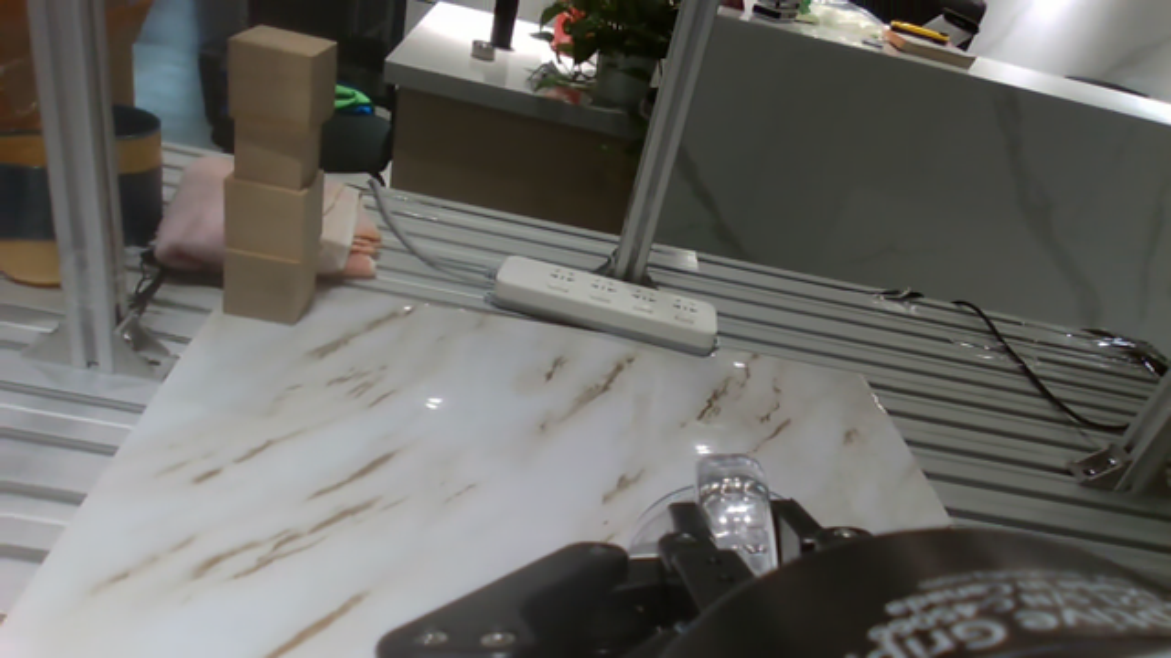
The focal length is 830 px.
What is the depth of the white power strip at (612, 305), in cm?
80.8
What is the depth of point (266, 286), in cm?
68.3
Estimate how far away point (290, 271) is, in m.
0.678
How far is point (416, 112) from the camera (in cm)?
210.6
